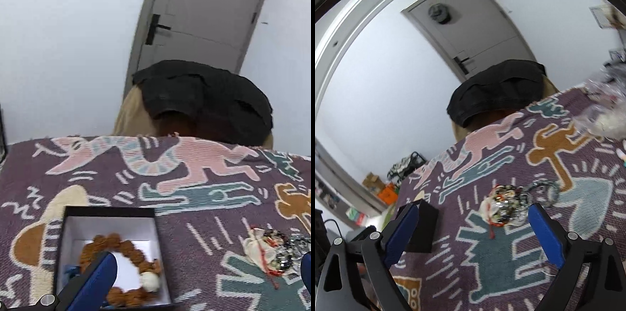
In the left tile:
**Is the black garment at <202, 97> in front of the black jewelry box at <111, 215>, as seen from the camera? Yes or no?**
No.

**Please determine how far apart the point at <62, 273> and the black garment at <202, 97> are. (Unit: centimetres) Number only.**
60

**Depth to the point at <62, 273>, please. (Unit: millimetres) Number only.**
172

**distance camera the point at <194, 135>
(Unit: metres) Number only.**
0.70

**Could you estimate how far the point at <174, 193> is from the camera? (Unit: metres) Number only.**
0.36

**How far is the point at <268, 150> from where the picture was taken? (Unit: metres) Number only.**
0.55

